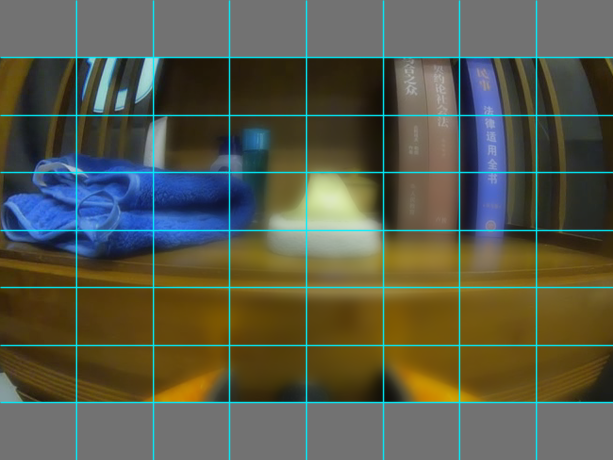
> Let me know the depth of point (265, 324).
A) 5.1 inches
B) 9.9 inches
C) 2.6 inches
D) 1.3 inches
A) 5.1 inches
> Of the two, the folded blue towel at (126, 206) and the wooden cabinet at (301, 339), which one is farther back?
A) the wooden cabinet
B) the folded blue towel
B) the folded blue towel
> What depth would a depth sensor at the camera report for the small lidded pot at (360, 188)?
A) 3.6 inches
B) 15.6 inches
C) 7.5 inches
B) 15.6 inches
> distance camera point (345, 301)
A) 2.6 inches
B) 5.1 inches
B) 5.1 inches
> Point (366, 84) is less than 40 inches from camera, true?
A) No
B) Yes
B) Yes
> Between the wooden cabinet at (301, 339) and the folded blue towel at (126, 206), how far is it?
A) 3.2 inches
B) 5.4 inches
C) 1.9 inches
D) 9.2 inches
B) 5.4 inches
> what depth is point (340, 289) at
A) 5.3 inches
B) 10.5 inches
A) 5.3 inches
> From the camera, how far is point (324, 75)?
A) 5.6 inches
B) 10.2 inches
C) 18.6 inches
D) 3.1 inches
C) 18.6 inches
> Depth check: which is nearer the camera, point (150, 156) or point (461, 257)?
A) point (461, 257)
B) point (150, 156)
A) point (461, 257)
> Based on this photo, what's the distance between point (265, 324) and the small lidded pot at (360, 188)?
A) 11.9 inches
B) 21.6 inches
A) 11.9 inches
